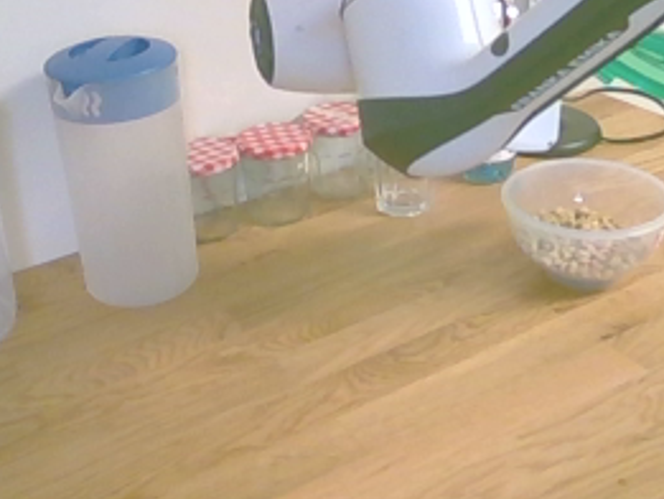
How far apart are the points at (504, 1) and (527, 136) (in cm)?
11.3
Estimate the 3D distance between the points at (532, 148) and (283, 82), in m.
0.23
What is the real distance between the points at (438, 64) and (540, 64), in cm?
7.3
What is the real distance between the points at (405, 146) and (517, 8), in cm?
22.1
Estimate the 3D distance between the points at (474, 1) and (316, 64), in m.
0.12
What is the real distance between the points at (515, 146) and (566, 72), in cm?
26.1
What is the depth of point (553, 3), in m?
0.51
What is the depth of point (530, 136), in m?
0.79
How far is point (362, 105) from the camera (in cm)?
62.3
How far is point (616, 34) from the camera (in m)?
0.51
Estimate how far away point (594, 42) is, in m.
0.51
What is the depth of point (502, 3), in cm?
74.4
